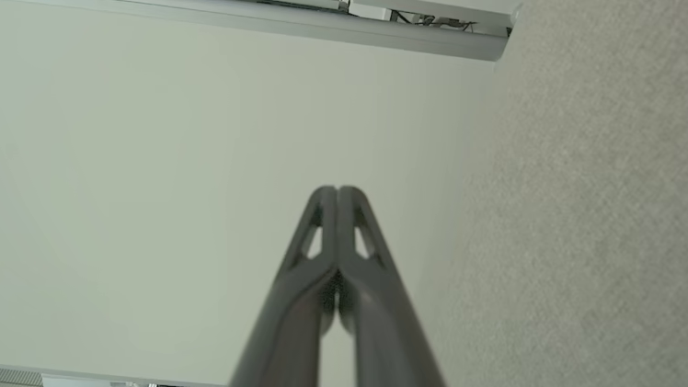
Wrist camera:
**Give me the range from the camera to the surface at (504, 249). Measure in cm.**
30.5 cm

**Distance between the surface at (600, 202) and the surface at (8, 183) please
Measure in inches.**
37.0 in

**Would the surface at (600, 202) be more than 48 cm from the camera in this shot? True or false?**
false

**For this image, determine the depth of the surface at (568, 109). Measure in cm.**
24.3 cm

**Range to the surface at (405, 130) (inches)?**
29.1 in

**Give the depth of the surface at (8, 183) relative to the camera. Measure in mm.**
804 mm

